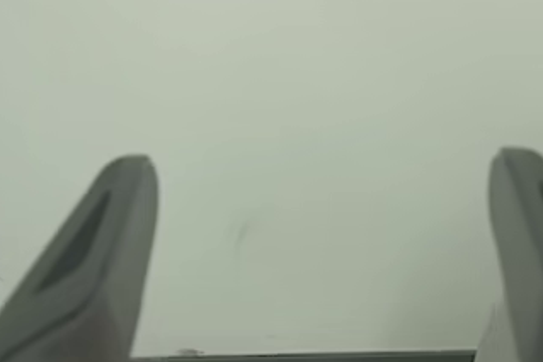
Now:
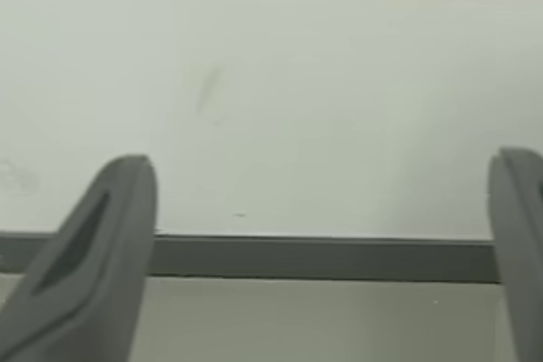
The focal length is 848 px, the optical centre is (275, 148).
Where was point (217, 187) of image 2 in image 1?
[246, 312]
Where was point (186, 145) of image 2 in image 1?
[219, 275]
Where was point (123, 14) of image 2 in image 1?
[171, 178]
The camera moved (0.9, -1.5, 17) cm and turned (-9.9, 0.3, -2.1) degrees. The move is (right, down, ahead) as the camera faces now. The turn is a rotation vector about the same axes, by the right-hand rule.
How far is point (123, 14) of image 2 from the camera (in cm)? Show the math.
Same point in image 1: (171, 178)
Lens distortion: small
Without the rotation = (171, 178) rotated by (9.9, -0.3, 2.1) degrees = (167, 27)
Shift in x = 167 - 123 = 44 px
Pixels from centre = 167 - 275 = -108 px
Depth = (focal length * move right - pixels from centre * move ahead) / shift = (848 * 0.9 - (-108) * 17) / 44 = (763.2 - (-1836)) / 44 = 2599.2 / 44 = 59.1 cm
